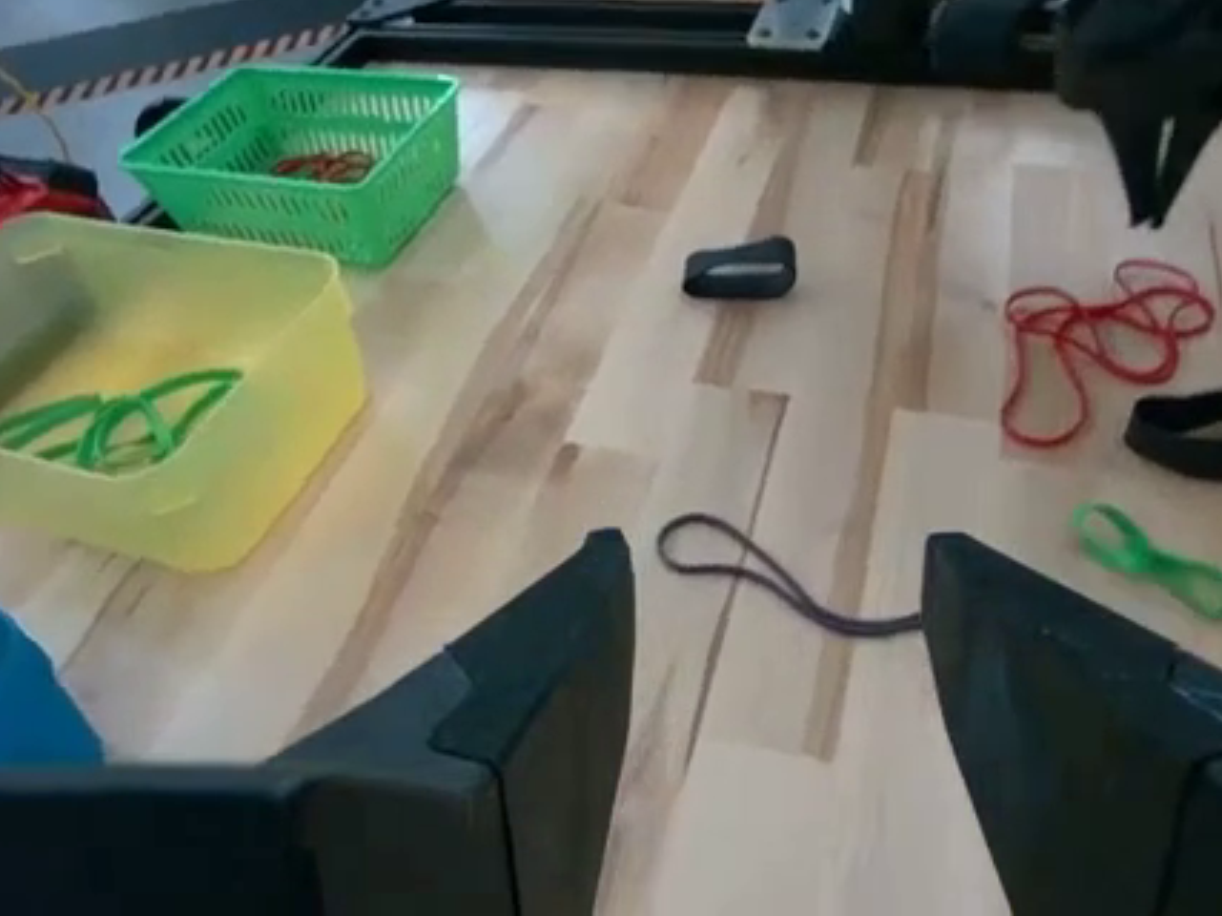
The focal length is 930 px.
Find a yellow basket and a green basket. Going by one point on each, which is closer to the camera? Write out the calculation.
Yellow basket: at (81, 304), depth: about 44.6 cm
Green basket: at (279, 113), depth: about 54.9 cm
Comparison: 44.6 < 54.9
Answer: yellow basket
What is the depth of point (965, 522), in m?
0.34
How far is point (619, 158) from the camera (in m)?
0.54
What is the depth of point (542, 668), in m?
0.07
